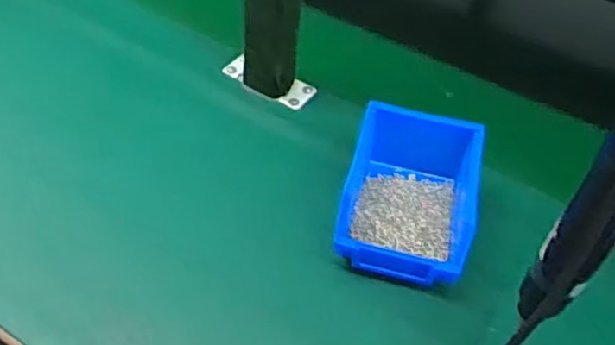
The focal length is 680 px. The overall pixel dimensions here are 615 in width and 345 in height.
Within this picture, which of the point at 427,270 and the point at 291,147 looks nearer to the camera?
the point at 427,270

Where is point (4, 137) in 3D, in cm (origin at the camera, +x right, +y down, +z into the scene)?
(-29.5, -3.4, 66.0)

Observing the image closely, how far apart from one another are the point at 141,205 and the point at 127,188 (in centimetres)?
2.4

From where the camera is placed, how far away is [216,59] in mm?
749

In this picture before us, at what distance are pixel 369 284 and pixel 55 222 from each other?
28.6cm

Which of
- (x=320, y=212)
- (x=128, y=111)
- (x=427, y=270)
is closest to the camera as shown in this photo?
(x=427, y=270)

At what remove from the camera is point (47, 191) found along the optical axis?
63.0cm

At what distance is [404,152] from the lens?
0.649 metres

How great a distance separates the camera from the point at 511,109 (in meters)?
0.739

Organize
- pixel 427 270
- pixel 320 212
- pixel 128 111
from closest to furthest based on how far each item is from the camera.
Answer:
pixel 427 270 → pixel 320 212 → pixel 128 111

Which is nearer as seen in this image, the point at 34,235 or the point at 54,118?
the point at 34,235

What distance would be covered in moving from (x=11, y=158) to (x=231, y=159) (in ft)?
0.685

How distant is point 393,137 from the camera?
64.5cm

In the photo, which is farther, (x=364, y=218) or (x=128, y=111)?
(x=128, y=111)

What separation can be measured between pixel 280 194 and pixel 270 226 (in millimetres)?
37

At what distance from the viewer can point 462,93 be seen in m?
0.758

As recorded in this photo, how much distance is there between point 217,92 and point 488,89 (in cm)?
29.7

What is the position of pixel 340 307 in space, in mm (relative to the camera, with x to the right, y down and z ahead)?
(27, 110, 560)

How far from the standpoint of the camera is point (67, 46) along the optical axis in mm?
746

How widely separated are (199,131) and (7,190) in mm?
191

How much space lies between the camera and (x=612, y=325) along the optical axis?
0.547 metres

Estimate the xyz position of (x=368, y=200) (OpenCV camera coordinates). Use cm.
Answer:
(5.5, 2.5, 61.9)

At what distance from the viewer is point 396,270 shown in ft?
1.865
